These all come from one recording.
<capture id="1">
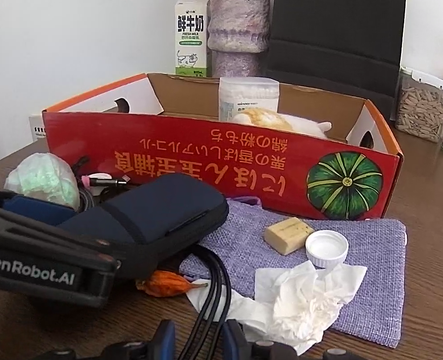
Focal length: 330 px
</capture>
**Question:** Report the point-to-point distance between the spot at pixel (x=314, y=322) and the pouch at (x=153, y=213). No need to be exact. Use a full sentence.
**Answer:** The actual distance between the spot at pixel (x=314, y=322) and the pouch at (x=153, y=213) is close to 12 centimeters.

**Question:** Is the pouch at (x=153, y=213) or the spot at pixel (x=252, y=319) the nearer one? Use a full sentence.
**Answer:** Of the pouch at (x=153, y=213) and the spot at pixel (x=252, y=319), the camera is closer to the spot at pixel (x=252, y=319).

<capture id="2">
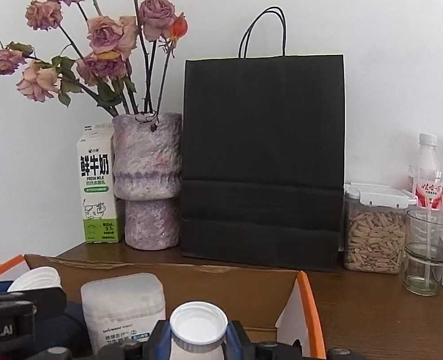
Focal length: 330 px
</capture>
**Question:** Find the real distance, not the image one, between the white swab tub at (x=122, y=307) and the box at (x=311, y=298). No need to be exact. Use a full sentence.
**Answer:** The distance separating the white swab tub at (x=122, y=307) and the box at (x=311, y=298) is roughly 15 centimeters.

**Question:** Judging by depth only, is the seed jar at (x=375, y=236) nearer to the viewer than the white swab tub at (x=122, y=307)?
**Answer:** no

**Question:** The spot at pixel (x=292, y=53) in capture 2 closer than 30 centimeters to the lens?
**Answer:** no

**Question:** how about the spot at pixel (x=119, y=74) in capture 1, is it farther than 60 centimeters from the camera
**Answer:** yes

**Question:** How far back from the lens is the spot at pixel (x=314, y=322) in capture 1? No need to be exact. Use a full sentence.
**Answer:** The camera is separated from the spot at pixel (x=314, y=322) in capture 1 by 15 centimeters.

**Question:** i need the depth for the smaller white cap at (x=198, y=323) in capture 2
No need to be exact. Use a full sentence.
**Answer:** The distance between the lens and the smaller white cap at (x=198, y=323) in capture 2 is 13 centimeters.

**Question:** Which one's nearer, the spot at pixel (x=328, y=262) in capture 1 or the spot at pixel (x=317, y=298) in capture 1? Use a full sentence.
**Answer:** Comparing the spot at pixel (x=328, y=262) in capture 1 with the spot at pixel (x=317, y=298) in capture 1, the nearer to the camera is the spot at pixel (x=317, y=298) in capture 1.

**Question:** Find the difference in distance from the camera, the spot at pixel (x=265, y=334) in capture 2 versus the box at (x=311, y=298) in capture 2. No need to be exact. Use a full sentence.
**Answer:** Along the optical axis, the spot at pixel (x=265, y=334) in capture 2 is offset behind the box at (x=311, y=298) in capture 2 by 6 centimeters.

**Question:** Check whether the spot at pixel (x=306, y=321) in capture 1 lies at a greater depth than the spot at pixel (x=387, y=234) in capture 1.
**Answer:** no

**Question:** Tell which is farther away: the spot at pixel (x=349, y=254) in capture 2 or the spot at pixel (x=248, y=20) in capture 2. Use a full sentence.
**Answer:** In terms of distance to the camera, between the spot at pixel (x=349, y=254) in capture 2 and the spot at pixel (x=248, y=20) in capture 2 the larger belongs to the spot at pixel (x=248, y=20) in capture 2.

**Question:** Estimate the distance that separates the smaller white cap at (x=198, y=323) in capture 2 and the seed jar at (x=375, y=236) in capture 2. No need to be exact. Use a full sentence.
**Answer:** The vector from the smaller white cap at (x=198, y=323) in capture 2 to the seed jar at (x=375, y=236) in capture 2 has a length of 42 centimeters.

